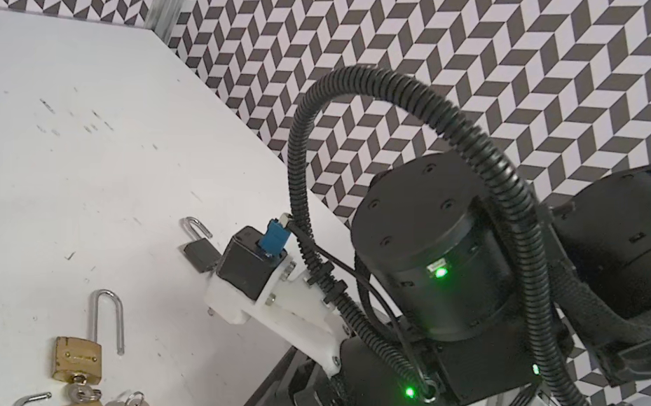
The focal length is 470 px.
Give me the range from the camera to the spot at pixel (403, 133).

Approximately 28.5 in.

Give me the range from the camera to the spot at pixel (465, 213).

Approximately 7.8 in.

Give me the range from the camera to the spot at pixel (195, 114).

Approximately 25.9 in.

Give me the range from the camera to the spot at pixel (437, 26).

Approximately 27.2 in.

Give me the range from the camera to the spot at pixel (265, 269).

Approximately 10.3 in.

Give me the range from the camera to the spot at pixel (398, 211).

Approximately 8.3 in.

